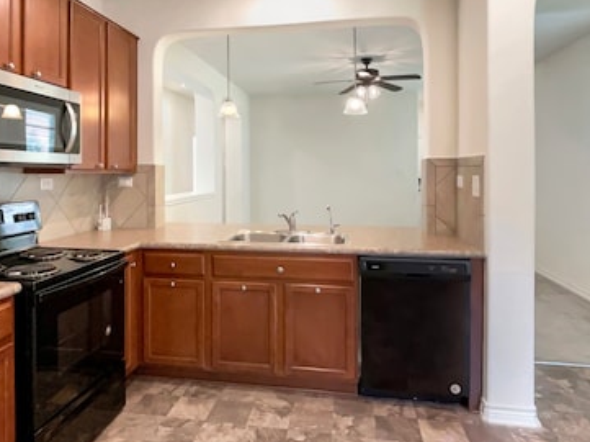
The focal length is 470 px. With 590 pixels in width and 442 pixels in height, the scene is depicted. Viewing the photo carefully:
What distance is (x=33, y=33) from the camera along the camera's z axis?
223 cm

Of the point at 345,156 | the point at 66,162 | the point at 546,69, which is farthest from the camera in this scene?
the point at 345,156

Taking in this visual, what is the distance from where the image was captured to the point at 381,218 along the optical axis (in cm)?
801

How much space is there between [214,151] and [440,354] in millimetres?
4675

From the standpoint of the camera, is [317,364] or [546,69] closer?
[317,364]

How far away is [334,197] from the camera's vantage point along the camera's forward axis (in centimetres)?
806

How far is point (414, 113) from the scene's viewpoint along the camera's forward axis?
7714mm

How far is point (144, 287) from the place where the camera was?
2.99 meters

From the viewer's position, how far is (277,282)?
288 centimetres

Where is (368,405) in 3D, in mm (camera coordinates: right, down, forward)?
(414, 1060, 2805)

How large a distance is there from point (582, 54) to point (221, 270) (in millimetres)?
4567

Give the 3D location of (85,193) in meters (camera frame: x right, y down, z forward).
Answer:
(-1.55, -0.20, 3.36)

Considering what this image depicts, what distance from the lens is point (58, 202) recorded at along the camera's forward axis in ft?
9.97

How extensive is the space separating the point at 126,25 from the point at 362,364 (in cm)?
293

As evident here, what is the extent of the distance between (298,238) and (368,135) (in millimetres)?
4838

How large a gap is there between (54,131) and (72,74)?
54 cm

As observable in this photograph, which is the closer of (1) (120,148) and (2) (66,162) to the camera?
(2) (66,162)

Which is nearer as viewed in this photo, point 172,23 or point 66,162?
point 66,162

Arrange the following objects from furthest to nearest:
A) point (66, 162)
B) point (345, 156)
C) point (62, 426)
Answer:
point (345, 156) → point (66, 162) → point (62, 426)

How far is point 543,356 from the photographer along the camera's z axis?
3608 mm

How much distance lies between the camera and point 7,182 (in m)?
2.55

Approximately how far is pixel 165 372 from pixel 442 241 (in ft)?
6.46

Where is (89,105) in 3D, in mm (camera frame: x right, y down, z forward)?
(-1305, -729, 2859)
